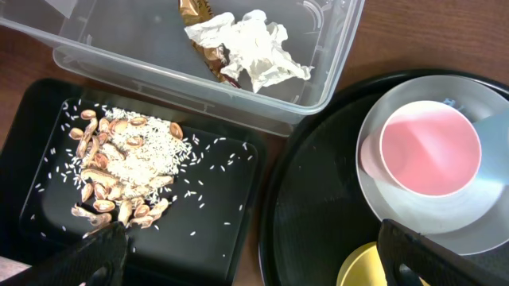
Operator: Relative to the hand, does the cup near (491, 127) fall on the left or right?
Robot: right
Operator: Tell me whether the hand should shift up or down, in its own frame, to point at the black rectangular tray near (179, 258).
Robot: down
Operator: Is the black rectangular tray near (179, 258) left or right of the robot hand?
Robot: left
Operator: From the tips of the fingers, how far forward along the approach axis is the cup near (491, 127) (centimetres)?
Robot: 19.2 cm
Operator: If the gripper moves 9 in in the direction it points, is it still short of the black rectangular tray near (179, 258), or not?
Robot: no
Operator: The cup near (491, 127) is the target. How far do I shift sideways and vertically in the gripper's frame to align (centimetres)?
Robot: right by 26.3 cm / down by 3.6 cm
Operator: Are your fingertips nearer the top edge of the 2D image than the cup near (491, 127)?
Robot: no
